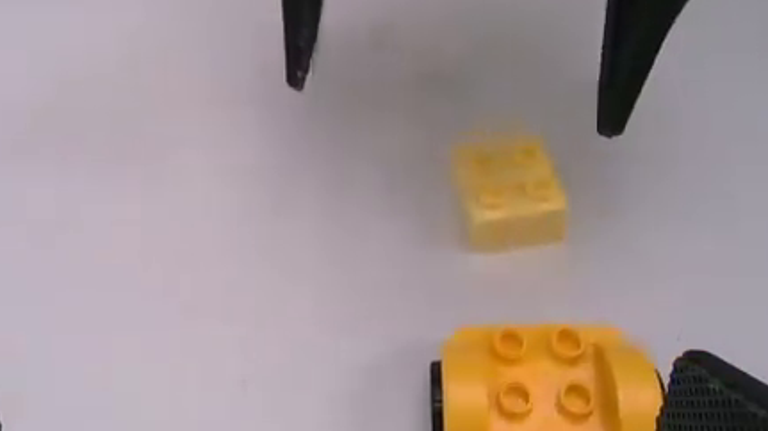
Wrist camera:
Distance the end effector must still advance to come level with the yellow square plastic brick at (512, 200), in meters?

around 0.134 m

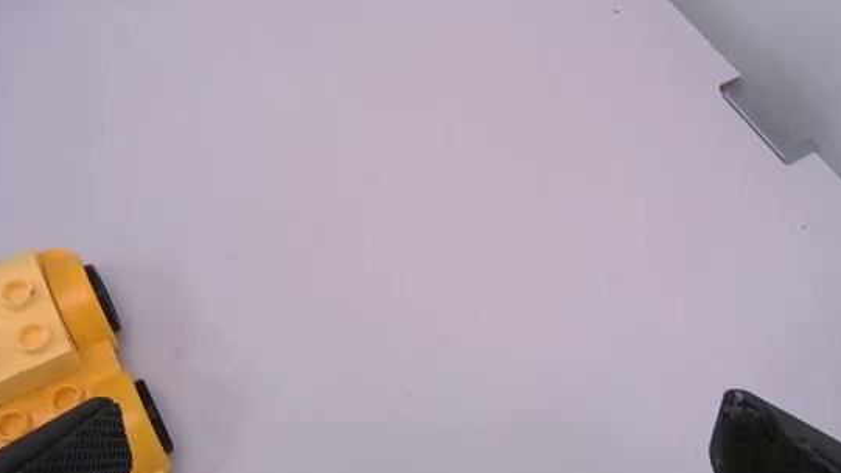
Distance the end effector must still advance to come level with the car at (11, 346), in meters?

around 0.074 m

